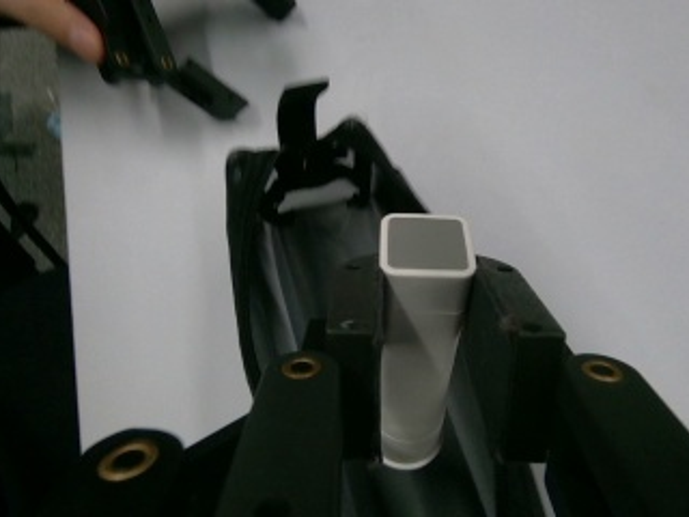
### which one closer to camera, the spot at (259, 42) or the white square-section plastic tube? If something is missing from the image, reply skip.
the white square-section plastic tube

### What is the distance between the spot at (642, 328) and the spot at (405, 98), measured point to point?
188 millimetres

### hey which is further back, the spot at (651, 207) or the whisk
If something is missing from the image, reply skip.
skip

